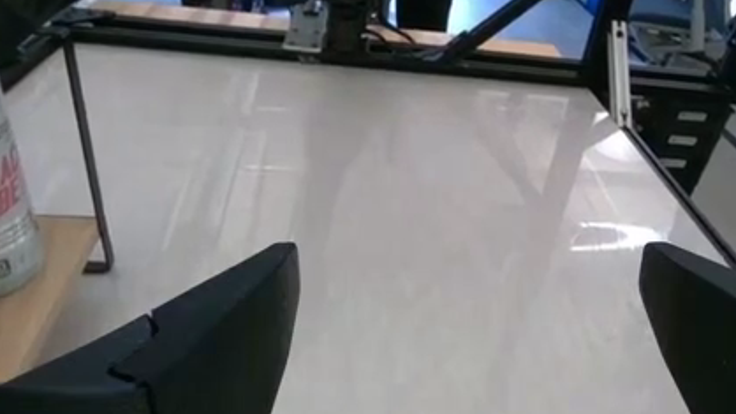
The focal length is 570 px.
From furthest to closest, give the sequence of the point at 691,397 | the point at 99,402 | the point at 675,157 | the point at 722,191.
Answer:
1. the point at 722,191
2. the point at 675,157
3. the point at 691,397
4. the point at 99,402

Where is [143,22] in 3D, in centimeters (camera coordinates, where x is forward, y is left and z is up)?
(81.0, 31.3, 26.0)

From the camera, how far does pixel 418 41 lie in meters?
0.886

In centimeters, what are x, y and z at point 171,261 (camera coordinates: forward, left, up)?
(45.6, 14.9, -4.1)

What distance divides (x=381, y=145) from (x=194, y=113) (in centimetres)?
21.1

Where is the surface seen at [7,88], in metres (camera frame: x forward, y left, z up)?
(0.634, 0.384, 0.128)

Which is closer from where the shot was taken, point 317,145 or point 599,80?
point 317,145

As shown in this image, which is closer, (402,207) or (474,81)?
(402,207)

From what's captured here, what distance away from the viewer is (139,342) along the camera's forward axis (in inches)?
2.78

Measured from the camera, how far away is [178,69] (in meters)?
0.733

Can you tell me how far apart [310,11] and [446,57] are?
0.208 meters

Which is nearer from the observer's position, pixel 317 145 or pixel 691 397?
pixel 691 397

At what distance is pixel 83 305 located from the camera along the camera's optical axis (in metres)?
0.412

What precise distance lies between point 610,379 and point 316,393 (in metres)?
0.207

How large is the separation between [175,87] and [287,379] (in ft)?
1.456

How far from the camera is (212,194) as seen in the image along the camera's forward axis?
532 millimetres

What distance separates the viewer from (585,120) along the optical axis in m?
0.760

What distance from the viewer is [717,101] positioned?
898 millimetres

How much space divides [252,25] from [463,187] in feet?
1.588

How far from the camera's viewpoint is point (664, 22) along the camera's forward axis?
3.142 m

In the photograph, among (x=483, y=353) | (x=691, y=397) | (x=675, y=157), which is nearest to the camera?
(x=691, y=397)

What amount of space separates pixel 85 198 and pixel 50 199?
1.02 inches

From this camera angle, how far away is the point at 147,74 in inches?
28.05
